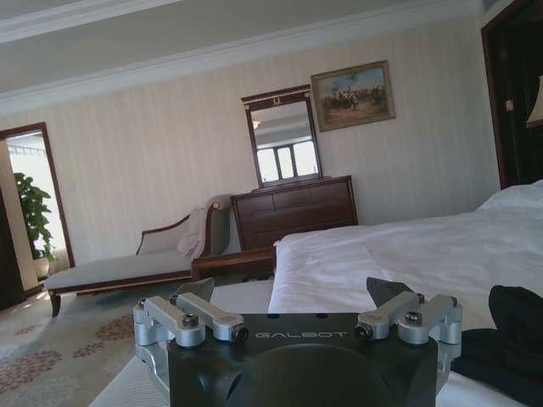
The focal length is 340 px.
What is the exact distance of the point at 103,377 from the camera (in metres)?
1.89

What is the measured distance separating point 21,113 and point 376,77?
13.143 feet

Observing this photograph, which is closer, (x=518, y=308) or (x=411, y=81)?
(x=518, y=308)

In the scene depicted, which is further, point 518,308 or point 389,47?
point 389,47

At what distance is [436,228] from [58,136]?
409.9cm

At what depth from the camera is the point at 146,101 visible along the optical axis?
12.192 feet

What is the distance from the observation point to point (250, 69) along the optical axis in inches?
141.39

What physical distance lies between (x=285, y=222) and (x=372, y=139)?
1321 millimetres

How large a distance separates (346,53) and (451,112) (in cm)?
125.0

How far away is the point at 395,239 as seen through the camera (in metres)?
1.22

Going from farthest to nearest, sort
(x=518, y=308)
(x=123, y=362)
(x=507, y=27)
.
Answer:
(x=507, y=27), (x=123, y=362), (x=518, y=308)

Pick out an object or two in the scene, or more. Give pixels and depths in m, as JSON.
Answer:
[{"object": "dark shirt", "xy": [508, 339], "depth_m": 0.392}]

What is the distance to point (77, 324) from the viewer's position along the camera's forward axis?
9.462 ft

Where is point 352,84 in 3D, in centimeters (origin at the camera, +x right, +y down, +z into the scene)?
(84.7, -131.0, 349.6)

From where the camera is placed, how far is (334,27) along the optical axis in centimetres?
347.1

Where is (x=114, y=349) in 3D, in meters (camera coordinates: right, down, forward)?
(-1.058, 0.951, 2.243)

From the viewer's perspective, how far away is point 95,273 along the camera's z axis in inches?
126.70

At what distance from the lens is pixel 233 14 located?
3.00 meters
